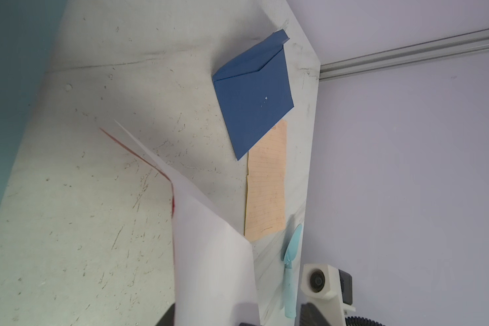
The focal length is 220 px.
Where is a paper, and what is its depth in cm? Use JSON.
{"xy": [265, 219], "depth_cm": 42.1}
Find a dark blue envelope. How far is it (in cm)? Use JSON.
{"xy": [252, 86], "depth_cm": 34.6}
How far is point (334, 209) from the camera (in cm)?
61.9
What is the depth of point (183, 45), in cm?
24.0
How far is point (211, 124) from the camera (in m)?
0.285
